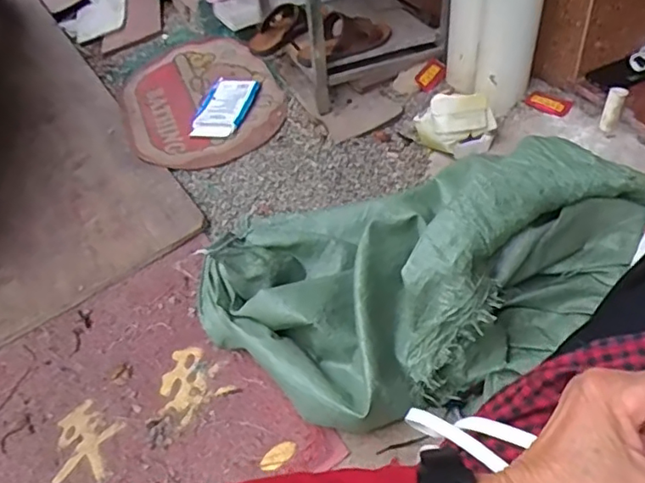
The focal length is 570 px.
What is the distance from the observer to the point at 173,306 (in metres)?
1.028

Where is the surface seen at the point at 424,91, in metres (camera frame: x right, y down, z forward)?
(0.235, -0.344, 1.295)

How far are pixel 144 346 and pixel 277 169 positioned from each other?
1.518 ft

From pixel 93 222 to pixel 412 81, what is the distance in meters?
0.762

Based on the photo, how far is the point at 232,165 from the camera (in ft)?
4.141

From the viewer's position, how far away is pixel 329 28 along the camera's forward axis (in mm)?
1305

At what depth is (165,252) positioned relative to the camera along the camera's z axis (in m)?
1.097

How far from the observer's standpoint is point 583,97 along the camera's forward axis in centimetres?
110.2

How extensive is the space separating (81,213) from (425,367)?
0.785 meters

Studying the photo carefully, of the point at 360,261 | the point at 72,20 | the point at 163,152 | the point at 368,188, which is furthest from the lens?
the point at 72,20

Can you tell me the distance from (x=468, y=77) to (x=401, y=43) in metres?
0.227

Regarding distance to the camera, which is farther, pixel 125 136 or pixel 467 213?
pixel 125 136

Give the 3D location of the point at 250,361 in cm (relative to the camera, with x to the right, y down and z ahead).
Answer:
(-11.5, 19.4, 92.3)

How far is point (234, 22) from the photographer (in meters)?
1.516

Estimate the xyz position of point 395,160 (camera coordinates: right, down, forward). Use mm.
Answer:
(153, -171, 1191)

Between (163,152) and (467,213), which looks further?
(163,152)

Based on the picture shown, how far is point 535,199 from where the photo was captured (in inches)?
31.38

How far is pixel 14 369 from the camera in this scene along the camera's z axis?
38.11 inches

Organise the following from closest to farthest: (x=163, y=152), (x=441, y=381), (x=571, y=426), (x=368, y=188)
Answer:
(x=571, y=426) < (x=441, y=381) < (x=368, y=188) < (x=163, y=152)

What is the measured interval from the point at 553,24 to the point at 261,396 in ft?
2.903

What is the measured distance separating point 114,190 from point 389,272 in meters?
0.655

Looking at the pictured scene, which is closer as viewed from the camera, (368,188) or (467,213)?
(467,213)

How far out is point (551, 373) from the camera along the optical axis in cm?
36.5
